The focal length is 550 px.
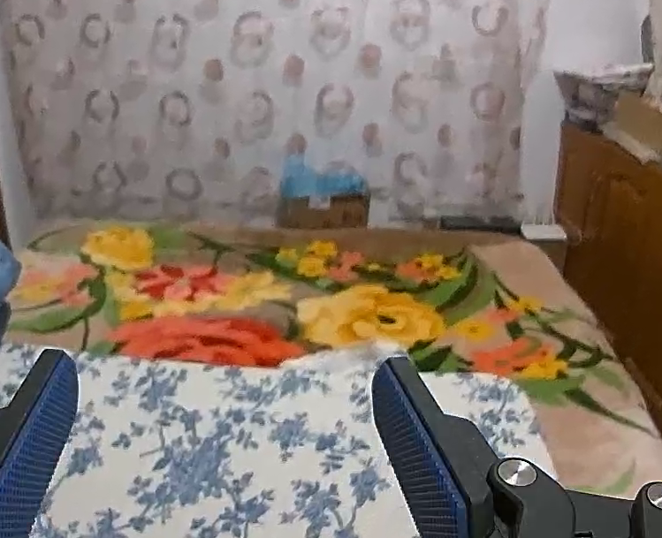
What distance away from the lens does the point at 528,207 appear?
2263mm

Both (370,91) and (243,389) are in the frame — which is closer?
(243,389)

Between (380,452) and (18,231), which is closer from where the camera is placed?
(380,452)

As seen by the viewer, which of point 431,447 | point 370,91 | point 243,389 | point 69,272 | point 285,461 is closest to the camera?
point 431,447

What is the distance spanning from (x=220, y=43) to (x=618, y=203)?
1.61 metres

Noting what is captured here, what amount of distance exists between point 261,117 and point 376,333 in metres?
1.28

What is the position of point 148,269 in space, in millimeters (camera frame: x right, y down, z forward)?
(-467, 4, 1345)

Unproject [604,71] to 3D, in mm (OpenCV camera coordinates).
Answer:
(1120, -733, 1869)

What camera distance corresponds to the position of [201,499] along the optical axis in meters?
0.37

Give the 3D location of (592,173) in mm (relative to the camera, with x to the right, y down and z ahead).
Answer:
(1026, -336, 1914)

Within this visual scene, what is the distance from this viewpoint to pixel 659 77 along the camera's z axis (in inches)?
66.65

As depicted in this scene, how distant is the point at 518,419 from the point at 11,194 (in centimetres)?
240.8

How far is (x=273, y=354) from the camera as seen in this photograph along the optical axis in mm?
1036

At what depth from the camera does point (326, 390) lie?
0.51m

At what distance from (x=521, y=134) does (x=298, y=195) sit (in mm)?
963

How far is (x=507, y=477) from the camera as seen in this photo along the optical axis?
3.22 inches

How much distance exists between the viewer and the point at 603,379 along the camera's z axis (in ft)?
3.10

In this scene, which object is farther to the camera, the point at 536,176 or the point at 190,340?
the point at 536,176

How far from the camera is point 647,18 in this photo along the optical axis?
187.0cm

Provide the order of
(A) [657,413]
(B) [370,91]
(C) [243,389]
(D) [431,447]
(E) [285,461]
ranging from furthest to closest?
(B) [370,91]
(A) [657,413]
(C) [243,389]
(E) [285,461]
(D) [431,447]

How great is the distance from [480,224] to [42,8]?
2.04m

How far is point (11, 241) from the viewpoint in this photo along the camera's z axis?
2231 mm

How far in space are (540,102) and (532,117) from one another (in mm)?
77
